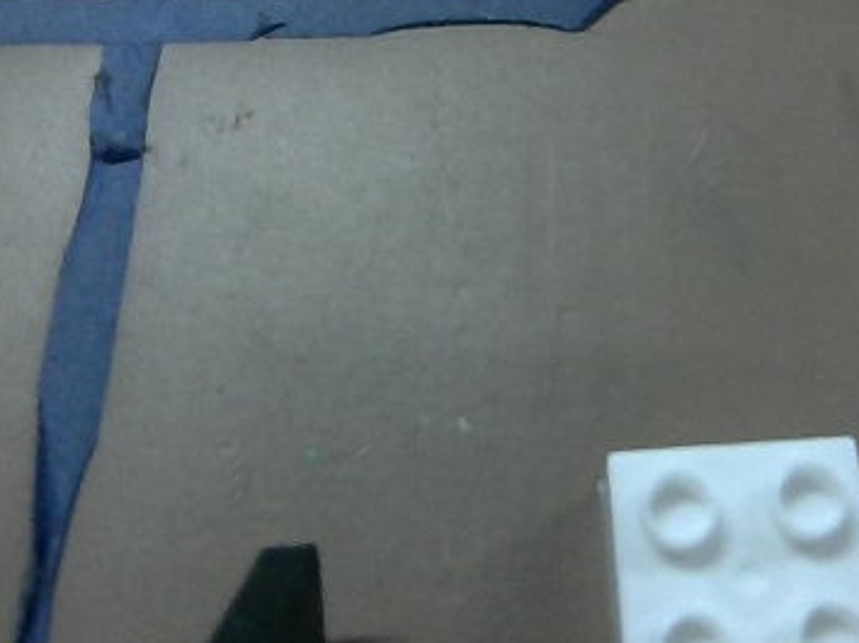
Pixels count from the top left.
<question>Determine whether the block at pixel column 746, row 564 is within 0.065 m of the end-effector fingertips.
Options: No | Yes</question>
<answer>Yes</answer>
